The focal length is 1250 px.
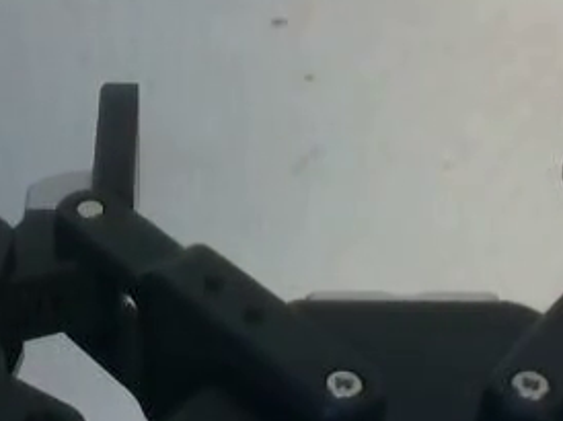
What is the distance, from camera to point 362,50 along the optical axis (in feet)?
1.32

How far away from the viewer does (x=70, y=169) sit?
0.43 metres

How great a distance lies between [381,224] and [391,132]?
3.8cm

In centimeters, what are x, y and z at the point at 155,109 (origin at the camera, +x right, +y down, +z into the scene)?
(-4.2, -3.3, 41.2)

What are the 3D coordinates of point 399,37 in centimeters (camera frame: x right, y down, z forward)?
(3.7, -5.4, 39.9)

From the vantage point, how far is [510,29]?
39.9 cm

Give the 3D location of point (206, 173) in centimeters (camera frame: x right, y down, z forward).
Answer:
(-2.6, -1.3, 42.8)

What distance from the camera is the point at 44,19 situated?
1.288ft

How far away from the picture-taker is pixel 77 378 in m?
0.48

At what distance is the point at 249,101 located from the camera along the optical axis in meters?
0.41

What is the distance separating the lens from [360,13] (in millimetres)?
394

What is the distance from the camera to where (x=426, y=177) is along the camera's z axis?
16.94 inches

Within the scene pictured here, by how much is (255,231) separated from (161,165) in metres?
0.04

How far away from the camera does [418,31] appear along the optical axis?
398mm
